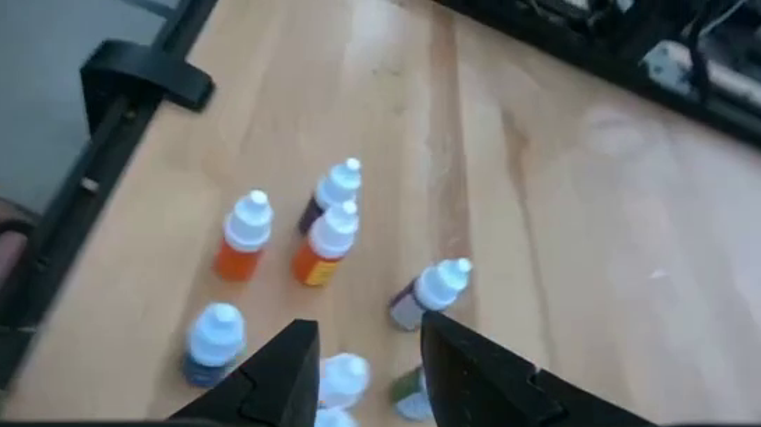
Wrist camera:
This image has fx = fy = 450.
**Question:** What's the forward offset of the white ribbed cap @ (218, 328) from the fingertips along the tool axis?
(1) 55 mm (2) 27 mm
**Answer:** (2)

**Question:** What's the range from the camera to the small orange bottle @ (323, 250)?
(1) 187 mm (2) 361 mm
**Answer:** (1)

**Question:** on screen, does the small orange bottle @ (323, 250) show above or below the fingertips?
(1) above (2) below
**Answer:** (1)

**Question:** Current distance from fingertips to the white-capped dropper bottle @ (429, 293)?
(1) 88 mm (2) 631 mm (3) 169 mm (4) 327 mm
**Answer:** (1)

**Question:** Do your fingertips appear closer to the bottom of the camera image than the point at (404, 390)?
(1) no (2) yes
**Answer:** (1)

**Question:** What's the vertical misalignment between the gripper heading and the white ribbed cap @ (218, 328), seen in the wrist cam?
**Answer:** 16 mm down

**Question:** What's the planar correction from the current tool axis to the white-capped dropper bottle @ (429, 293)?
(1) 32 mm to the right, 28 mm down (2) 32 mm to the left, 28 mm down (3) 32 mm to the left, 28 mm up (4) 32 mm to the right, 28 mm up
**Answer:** (1)

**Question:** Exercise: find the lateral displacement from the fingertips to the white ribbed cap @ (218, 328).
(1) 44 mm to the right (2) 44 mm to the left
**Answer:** (2)

